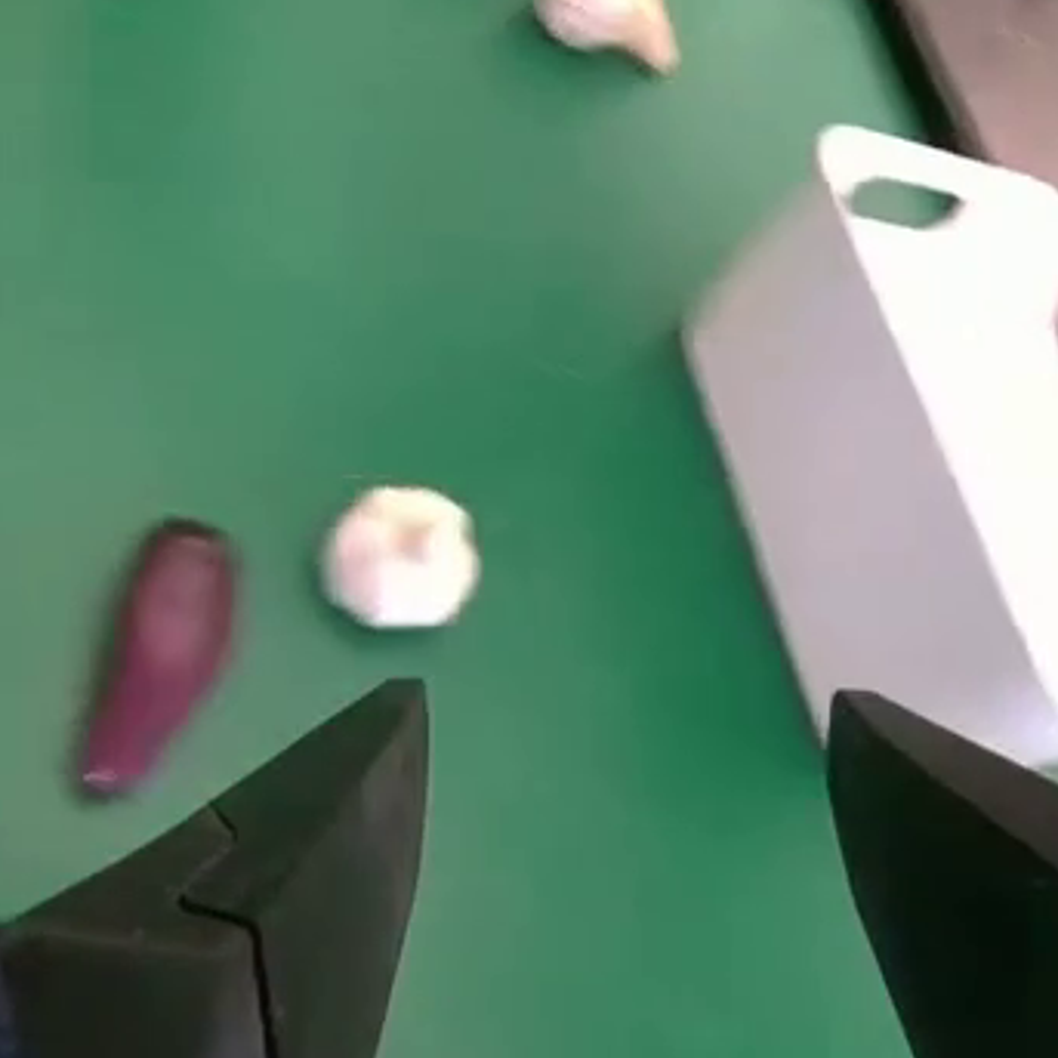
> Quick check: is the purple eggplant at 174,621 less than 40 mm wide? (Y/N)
Y
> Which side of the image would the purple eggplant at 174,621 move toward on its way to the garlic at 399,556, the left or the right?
right
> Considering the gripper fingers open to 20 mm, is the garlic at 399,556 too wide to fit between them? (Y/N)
Y
